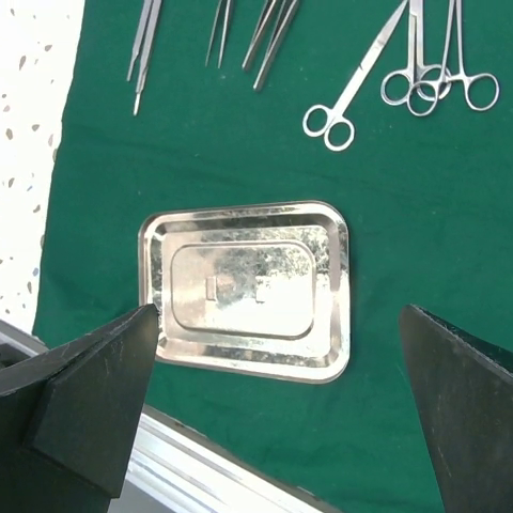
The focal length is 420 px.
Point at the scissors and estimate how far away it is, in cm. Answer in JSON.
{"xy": [336, 118], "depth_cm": 38.1}
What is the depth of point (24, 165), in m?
0.59
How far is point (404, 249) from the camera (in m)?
0.35
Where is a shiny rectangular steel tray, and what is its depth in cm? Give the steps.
Pixel: (246, 283)
Edge pixels: (244, 206), (244, 372)
Span in pixels = 372 - 206 = 166 px
True span ≈ 16.7 cm
Depth = focal length * true span / span in pixels = 420 * 16.7 / 166 = 42.3 cm
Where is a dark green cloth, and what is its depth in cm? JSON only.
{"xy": [479, 216], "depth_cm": 32.9}
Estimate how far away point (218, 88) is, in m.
0.44
